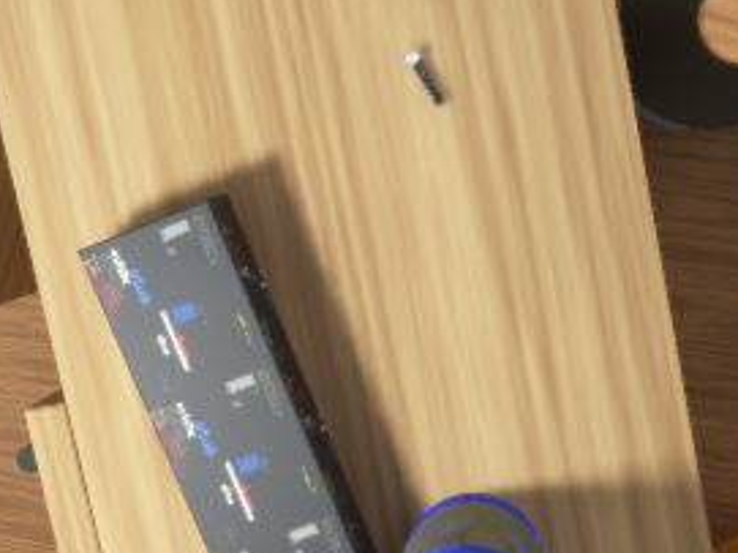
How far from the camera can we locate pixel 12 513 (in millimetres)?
934

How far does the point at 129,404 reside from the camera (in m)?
0.592

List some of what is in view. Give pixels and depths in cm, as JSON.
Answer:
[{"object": "bottle", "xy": [723, 28], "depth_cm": 58.3}]

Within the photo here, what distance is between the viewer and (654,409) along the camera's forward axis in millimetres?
576

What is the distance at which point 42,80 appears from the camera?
585 mm

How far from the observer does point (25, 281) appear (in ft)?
2.923

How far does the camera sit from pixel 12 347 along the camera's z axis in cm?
92.6

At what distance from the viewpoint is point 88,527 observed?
1.960 feet
